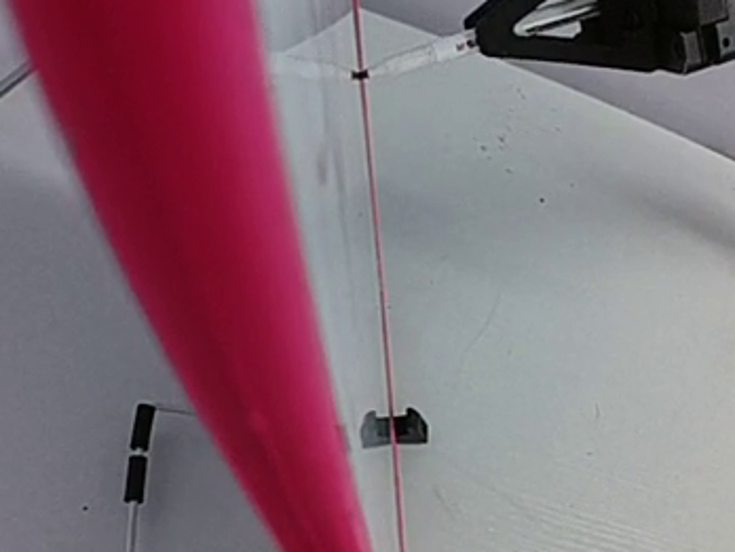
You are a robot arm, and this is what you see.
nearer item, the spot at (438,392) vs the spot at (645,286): The spot at (438,392).
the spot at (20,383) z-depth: 404 millimetres.
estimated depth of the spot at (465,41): 285 millimetres.
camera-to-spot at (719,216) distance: 607 millimetres.
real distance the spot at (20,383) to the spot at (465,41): 325 millimetres.
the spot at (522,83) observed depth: 670 millimetres.
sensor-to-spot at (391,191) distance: 553 millimetres.
